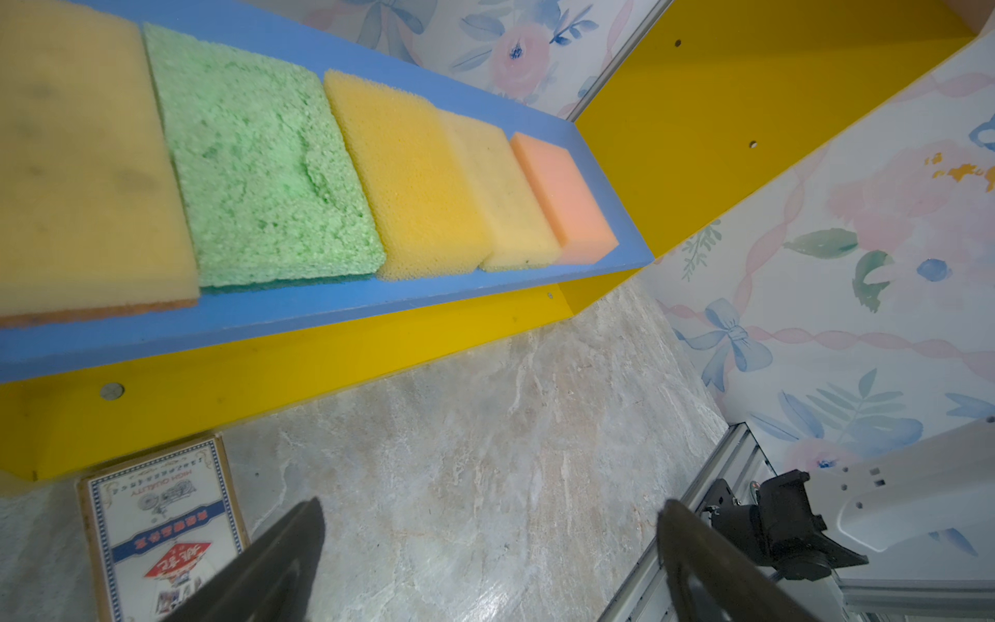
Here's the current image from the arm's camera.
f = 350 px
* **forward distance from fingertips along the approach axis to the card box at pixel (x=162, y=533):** 0.058 m
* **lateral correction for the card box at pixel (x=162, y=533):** left
